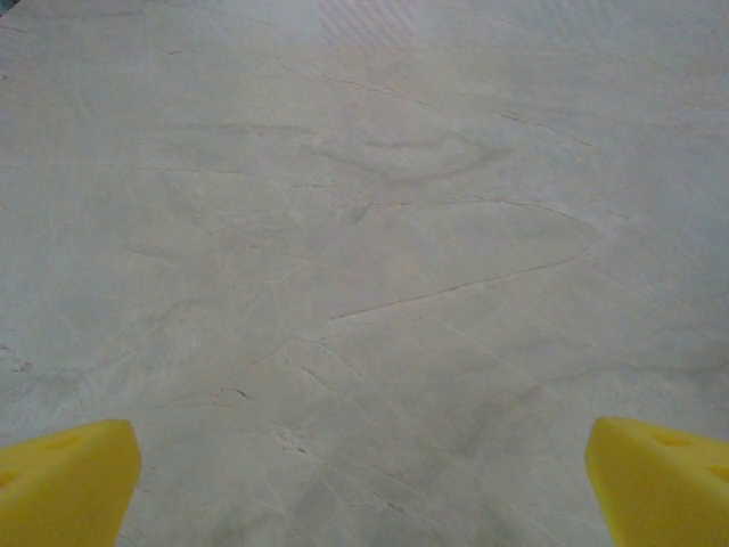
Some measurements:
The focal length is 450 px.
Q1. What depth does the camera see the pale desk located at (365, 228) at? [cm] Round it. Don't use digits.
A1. nineteen centimetres

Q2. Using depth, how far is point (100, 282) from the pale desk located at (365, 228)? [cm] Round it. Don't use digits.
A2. eleven centimetres

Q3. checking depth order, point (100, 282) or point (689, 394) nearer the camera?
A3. point (689, 394)

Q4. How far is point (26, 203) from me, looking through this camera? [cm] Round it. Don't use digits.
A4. twenty centimetres

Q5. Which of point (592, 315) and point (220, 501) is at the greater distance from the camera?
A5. point (592, 315)

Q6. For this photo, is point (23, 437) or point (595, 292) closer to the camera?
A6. point (23, 437)

